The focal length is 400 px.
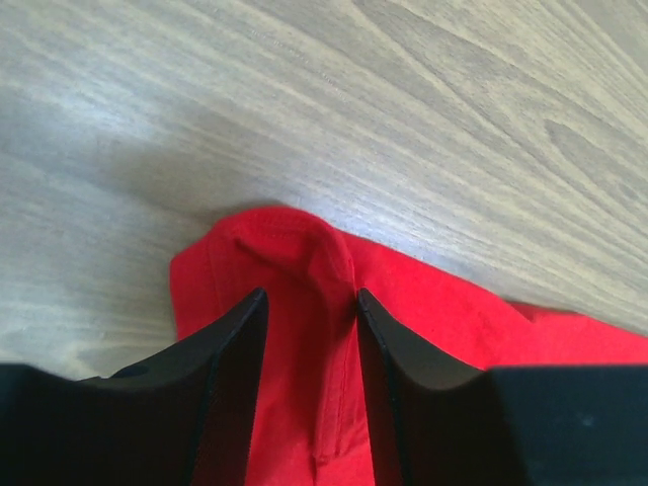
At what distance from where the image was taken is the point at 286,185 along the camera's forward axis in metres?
0.160

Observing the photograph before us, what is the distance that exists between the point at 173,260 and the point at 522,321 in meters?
0.177

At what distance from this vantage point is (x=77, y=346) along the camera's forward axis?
0.474ft

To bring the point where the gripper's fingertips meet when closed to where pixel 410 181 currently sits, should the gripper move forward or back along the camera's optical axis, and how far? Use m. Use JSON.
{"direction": "forward", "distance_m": 0.030}

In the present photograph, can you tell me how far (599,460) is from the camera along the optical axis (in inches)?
1.12

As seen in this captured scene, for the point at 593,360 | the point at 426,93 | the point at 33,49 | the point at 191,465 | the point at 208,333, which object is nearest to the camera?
the point at 191,465

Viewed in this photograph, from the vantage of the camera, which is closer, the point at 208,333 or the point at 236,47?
the point at 208,333

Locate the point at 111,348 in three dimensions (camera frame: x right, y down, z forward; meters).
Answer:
(-0.081, 0.038, 0.149)

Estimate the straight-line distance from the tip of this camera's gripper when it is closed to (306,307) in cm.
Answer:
1.8

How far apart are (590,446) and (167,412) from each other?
0.051m

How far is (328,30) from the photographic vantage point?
0.506 feet

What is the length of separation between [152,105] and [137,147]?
0.051 ft

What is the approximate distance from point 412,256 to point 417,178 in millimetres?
36

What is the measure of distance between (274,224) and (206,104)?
0.165 ft

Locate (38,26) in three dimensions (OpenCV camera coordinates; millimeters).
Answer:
(-90, -69, 123)

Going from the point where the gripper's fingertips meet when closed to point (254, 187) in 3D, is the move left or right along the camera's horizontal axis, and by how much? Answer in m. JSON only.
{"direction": "left", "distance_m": 0.022}

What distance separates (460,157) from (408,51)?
0.053 meters

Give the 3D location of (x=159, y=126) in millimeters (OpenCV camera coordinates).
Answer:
(-59, -43, 140)

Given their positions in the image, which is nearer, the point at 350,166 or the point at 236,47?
the point at 236,47

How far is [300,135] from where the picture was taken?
0.158 metres

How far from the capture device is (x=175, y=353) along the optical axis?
0.086 meters

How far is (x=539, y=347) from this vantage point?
8.66 inches

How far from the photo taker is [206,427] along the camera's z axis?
73 mm

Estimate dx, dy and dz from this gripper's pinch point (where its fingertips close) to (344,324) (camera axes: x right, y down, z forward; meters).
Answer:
(0.014, 0.013, 0.015)

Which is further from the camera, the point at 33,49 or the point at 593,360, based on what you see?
the point at 593,360

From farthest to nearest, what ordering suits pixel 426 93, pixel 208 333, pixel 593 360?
pixel 593 360 > pixel 426 93 > pixel 208 333

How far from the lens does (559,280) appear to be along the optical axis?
22.6 centimetres
